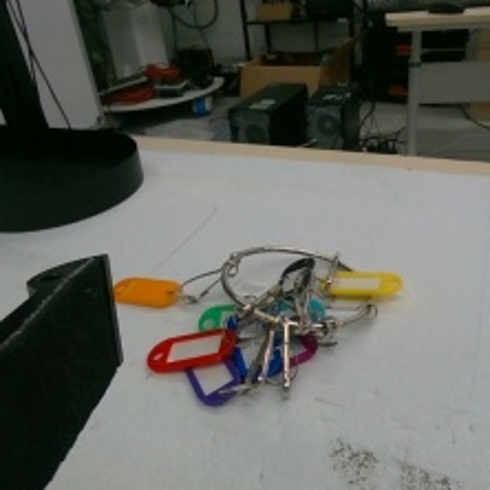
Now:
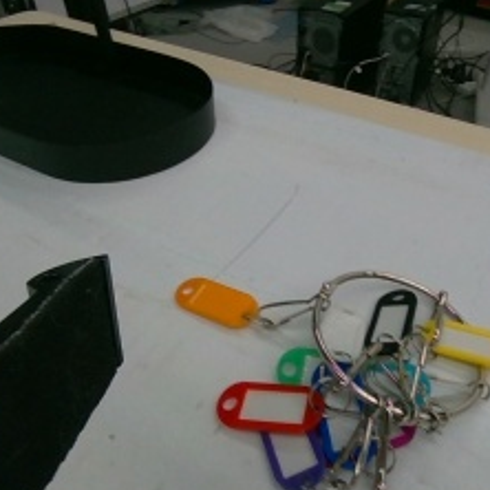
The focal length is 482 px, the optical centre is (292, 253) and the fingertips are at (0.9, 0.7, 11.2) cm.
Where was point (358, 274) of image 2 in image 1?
[262, 249]
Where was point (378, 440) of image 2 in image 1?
[280, 349]
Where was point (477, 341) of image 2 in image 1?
[366, 281]
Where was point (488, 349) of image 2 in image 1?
[375, 284]
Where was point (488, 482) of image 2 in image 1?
[380, 372]
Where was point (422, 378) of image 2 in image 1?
[316, 305]
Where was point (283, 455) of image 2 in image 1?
[205, 381]
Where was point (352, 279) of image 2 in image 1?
[255, 253]
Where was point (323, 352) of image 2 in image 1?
[230, 295]
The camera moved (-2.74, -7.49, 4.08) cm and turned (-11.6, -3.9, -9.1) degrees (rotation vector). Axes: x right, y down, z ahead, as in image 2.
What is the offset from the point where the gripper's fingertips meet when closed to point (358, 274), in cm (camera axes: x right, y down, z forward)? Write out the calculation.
Match in image 1: (262, 249)
Lens distortion: small
With the camera's turn undone = (262, 249) rotated by (11.6, 3.9, 9.1) degrees = (303, 148)
Parallax in y = 148 - 274 = -126 px
Pixels from centre = 148 - 253 = -105 px
Depth = (focal length × move down - pixels from centre × move ahead) / parallax = (482 × (-7.49) - (-105) × 4.08) / (-126) = (-3610.18 - (-428.4)) / (-126) = -3181.78 / (-126) = 25.3 cm
Right of the camera = (x - centre x) × depth / focal length = (358 - 292) × 25.3 / 482 = 3.5 cm
Down from the camera = (y - centre y) × depth / focal length = (274 - 253) × 25.3 / 482 = 1.1 cm
From the fingertips = (right, down, depth) - fingertips = (3.5, 1.1, 25.3) - (0.9, 0.7, 11.2) = (2.6, 0.4, 14.1) cm
If I closed now, would that point be between the fingertips? no
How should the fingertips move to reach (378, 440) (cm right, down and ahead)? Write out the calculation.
Match in image 1: (280, 349)
Lens distortion: small
With the camera's turn undone = (280, 349) rotated by (11.6, 3.9, 9.1) degrees = (306, 250)
Parallax in y = 250 - 440 = -190 px
Pixels from centre = 250 - 253 = -3 px
Depth = (focal length × move down - pixels from centre × move ahead) / parallax = (482 × (-7.49) - (-3) × 4.08) / (-190) = (-3610.18 - (-12.24)) / (-190) = -3597.94 / (-190) = 18.9 cm
Right of the camera = (x - centre x) × depth / focal length = (378 - 292) × 18.9 / 482 = 3.4 cm
Down from the camera = (y - centre y) × depth / focal length = (440 - 253) × 18.9 / 482 = 7.3 cm
From the fingertips = (right, down, depth) - fingertips = (3.4, 7.3, 18.9) - (0.9, 0.7, 11.2) = (2.5, 6.6, 7.7) cm
If I closed now, would that point be between the fingertips? no
